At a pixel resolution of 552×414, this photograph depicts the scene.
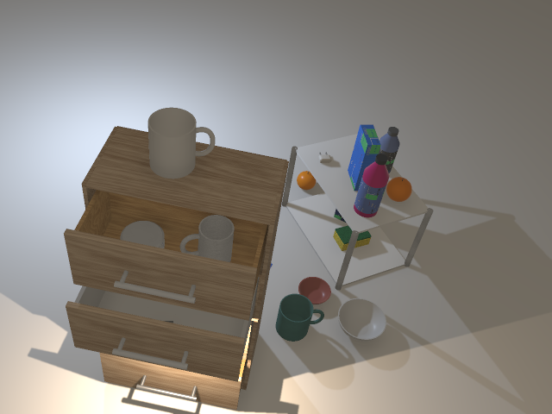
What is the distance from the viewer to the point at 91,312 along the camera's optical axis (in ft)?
3.69

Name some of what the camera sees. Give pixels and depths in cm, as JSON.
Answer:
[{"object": "bowl", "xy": [361, 319], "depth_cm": 174.2}, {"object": "box", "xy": [363, 153], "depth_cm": 166.1}]

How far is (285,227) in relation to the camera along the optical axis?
196.1cm

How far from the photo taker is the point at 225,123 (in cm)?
229.1

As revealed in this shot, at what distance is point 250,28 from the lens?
279.3 cm

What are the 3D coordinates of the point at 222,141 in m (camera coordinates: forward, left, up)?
(2.219, 0.196, 0.240)

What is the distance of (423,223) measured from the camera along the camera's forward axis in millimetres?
1763

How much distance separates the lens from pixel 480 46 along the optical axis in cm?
292.6

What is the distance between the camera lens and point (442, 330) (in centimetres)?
175.3

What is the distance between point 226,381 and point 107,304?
33.3cm

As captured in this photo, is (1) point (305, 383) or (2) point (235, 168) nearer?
(2) point (235, 168)

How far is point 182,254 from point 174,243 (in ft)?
0.68

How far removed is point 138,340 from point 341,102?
156.6cm

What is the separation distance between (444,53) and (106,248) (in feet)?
7.30

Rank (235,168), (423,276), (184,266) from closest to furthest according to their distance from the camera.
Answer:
(184,266), (235,168), (423,276)

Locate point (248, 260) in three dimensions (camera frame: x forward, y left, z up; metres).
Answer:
(1.231, 0.055, -0.109)

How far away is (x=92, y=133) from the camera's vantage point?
2.17 meters

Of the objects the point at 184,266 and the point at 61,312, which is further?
the point at 61,312
